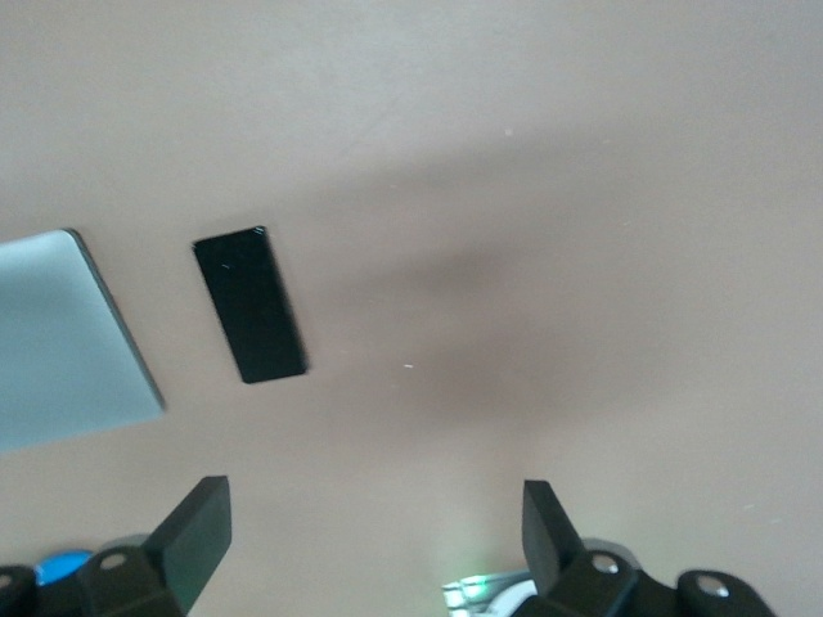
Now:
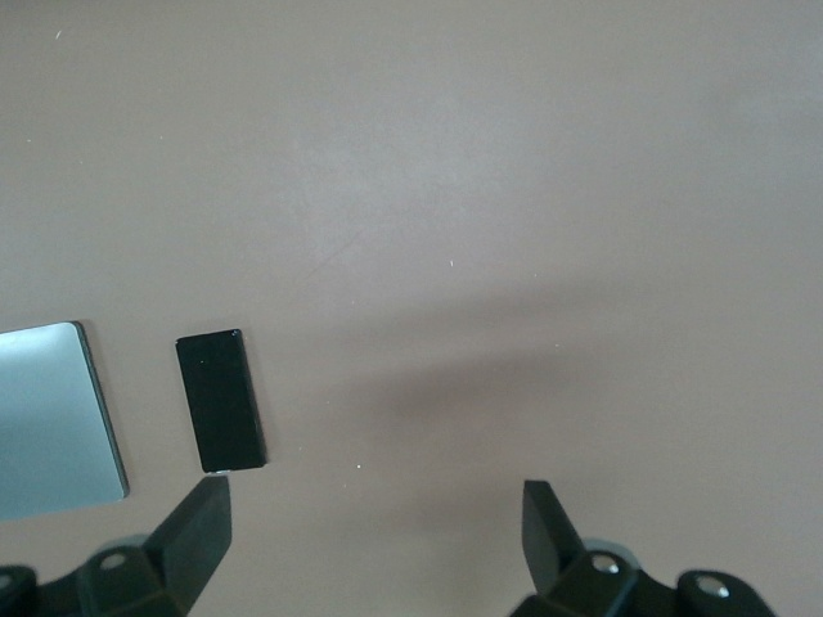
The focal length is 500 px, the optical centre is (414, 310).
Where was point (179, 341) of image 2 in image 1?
[196, 244]
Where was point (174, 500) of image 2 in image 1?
[214, 412]
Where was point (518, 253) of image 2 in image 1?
[588, 115]
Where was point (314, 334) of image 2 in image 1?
[351, 226]
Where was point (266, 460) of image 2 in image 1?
[309, 367]
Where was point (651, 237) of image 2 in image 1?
[747, 86]
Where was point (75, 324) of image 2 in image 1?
[71, 233]
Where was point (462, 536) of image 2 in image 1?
[517, 426]
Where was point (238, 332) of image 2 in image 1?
[262, 229]
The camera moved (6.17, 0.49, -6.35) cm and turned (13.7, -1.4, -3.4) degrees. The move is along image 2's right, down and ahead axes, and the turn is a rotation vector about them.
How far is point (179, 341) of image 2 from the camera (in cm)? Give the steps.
Same point in image 1: (196, 244)
Lens distortion: small
Corrected for the turn = (196, 244) rotated by (-13.7, 1.4, 3.4) degrees = (212, 352)
Shift in x = 212 - 179 = 33 px
Pixels from centre = 212 - 414 = -202 px
Depth = (focal length * move right - pixels from centre * move ahead) / shift = (500 * 6.17 - (-202) * (-6.35)) / 33 = (3085 - 1282.7) / 33 = 1802.3 / 33 = 54.6 cm
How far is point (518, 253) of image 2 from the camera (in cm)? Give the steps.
Same point in image 1: (588, 115)
Lens distortion: small
Corrected for the turn = (588, 115) rotated by (-13.7, 1.4, 3.4) degrees = (599, 252)
Shift in x = 599 - 518 = 81 px
Pixels from centre = 599 - 414 = 185 px
Depth = (focal length * move right - pixels from centre * move ahead) / shift = (500 * 6.17 - 185 * (-6.35)) / 81 = (3085 - (-1174.75)) / 81 = 4259.75 / 81 = 52.6 cm
